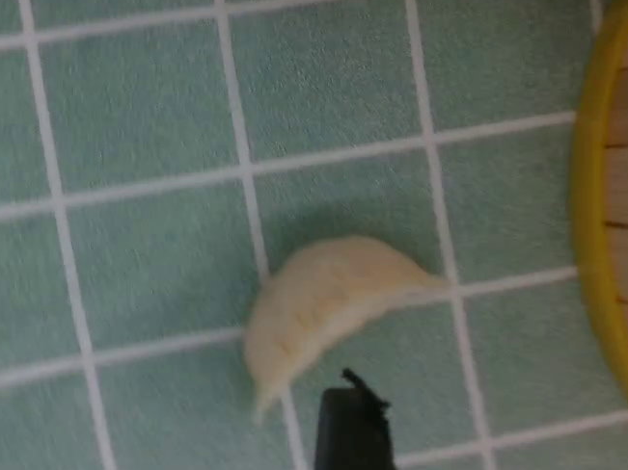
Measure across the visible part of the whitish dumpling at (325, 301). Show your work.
True span ≈ 4.9 cm
Opposite edges: (243, 357), (400, 252)
Span in the image = √((400 - 243)² + (357 - 252)²) = 189 px
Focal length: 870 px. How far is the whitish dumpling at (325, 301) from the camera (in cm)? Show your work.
Distance = focal length · true span / span in the image = 870 · 4.9 / 189 = 22.6 cm
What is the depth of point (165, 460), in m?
0.225
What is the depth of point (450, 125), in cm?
22.9
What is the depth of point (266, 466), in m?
0.227
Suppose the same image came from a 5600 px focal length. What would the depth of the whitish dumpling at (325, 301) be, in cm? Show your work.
Distance = focal length · true span / span in the image = 5600 · 4.9 / 189 = 145.2 cm
